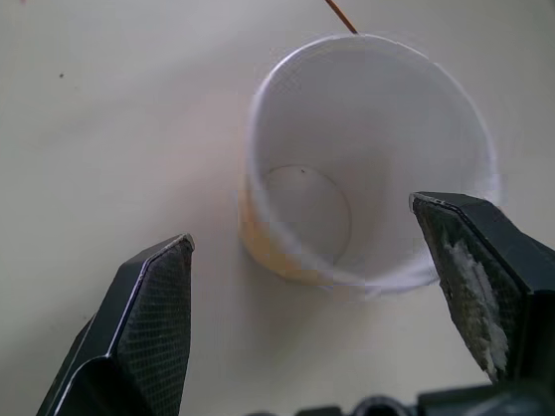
Which is further into the scene, point [135, 393] or point [134, 146]? Answer in a sentence.
Between point [134, 146] and point [135, 393], the one that lies farther from the camera is point [134, 146].
Order point [425, 70] and point [172, 125] by distance to the camera: which is closest? Answer in a sentence.
Between point [425, 70] and point [172, 125], the one more in the foreground is point [425, 70].
Where along the depth axis is point [526, 275], counting from the camera? Answer in a sentence.
The depth of point [526, 275] is 6.3 centimeters.
depth of point [111, 241]
Answer in a sentence.
Point [111, 241] appears at a camera distance of 15.4 centimeters.
Less than 36 centimeters from the camera: is that where point [358, 332] is?
Yes
Measure point [135, 393] to point [134, 146], straight line. Answer in a sentence.
The actual distance between point [135, 393] and point [134, 146] is close to 12.2 centimeters.
Kindly provide the distance between point [425, 70] and point [358, 332]. Answer in a sentence.
Point [425, 70] and point [358, 332] are 10.7 centimeters apart.
